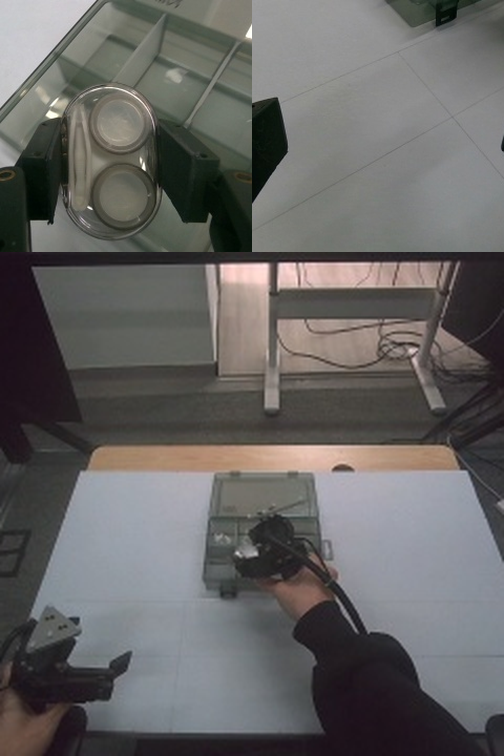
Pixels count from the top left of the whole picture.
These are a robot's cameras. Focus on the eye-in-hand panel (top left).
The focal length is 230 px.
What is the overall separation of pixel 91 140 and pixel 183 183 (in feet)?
0.107

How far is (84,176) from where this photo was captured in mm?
77

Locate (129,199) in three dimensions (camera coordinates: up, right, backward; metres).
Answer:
(-0.024, 0.001, -0.077)

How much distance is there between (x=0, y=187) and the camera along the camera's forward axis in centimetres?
5.5

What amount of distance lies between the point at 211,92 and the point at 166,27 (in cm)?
5.8

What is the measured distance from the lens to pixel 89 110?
82 millimetres

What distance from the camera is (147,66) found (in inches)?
7.35

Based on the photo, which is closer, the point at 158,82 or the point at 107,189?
the point at 107,189

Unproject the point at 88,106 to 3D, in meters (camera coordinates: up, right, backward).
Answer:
(0.007, -0.014, -0.083)

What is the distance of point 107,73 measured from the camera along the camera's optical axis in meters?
0.188

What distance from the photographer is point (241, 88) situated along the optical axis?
0.181 meters

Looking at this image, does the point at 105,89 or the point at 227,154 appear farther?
the point at 227,154

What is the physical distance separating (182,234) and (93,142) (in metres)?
0.100

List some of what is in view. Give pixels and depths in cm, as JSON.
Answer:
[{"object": "smoky compartment box", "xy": [203, 88], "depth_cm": 18.3}]

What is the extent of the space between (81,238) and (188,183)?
101mm

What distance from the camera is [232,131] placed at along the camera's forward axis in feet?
0.559

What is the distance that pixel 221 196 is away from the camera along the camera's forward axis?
6.6 centimetres
